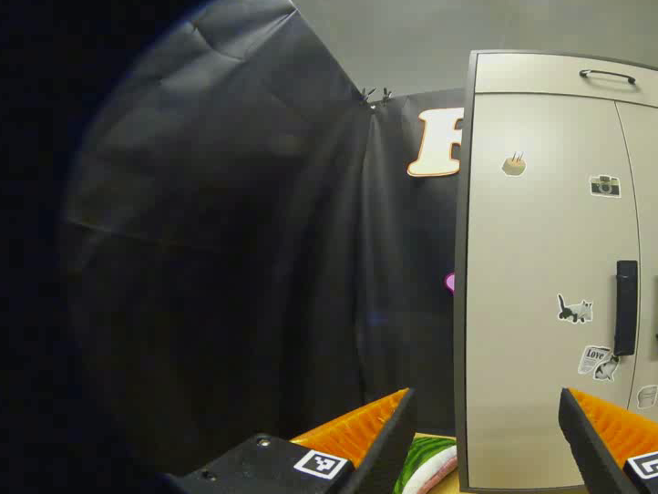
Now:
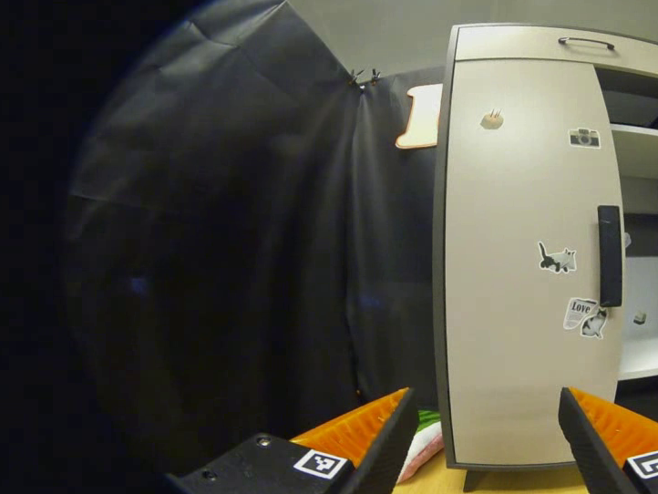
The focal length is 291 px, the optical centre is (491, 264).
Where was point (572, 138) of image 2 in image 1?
[594, 187]
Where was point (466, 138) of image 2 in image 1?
[487, 182]
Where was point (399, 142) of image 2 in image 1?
[411, 170]
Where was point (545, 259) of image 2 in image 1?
[563, 310]
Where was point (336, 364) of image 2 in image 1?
[345, 389]
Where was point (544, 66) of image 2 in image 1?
[565, 102]
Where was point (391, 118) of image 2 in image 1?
[402, 143]
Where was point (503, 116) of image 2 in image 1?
[525, 160]
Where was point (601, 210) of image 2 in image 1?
[621, 264]
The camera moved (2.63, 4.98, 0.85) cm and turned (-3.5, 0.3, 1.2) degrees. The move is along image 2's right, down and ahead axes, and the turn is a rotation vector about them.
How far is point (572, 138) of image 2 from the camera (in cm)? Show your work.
Same point in image 1: (594, 187)
Lens distortion: too large to triangulate
Depth by eye ≈ 37.4 cm
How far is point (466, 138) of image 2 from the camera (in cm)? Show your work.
Same point in image 1: (487, 182)
Lens distortion: too large to triangulate
Depth by eye ≈ 37.7 cm
